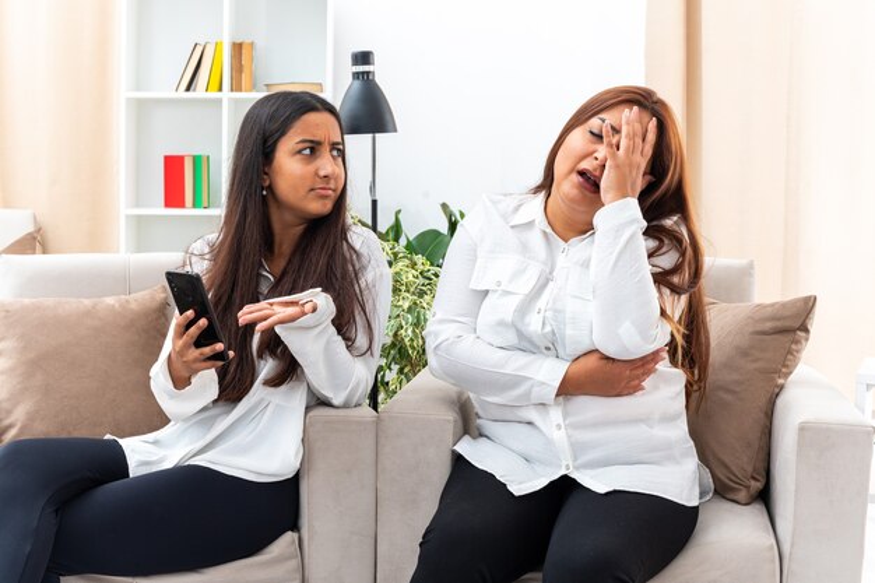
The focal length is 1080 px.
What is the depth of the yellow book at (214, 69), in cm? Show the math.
Edge pixels: (219, 40), (213, 92)
Actual size ≈ 19.1 cm
Size in the image = √((219 - 213)² + (92 - 40)²) = 52 px
Distance from the camera = focal length · actual size / size in the image = 1080 · 19.1 / 52 = 396.7 cm
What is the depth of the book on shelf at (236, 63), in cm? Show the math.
Edge pixels: (236, 41), (236, 92)
Actual size ≈ 18.6 cm
Size in the image = 92 - 41 = 51 px
Distance from the camera = focal length · actual size / size in the image = 1080 · 18.6 / 51 = 393.9 cm
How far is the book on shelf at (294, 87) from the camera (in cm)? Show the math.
Edge pixels: (264, 86), (323, 88)
Actual size ≈ 21.0 cm
Size in the image = √((323 - 264)² + (88 - 86)²) = 59 px
Distance from the camera = focal length · actual size / size in the image = 1080 · 21.0 / 59 = 384.4 cm
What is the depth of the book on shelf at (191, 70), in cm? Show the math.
Edge pixels: (202, 42), (181, 92)
Actual size ≈ 19.8 cm
Size in the image = √((202 - 181)² + (92 - 42)²) = 54 px
Distance from the camera = focal length · actual size / size in the image = 1080 · 19.8 / 54 = 396.0 cm
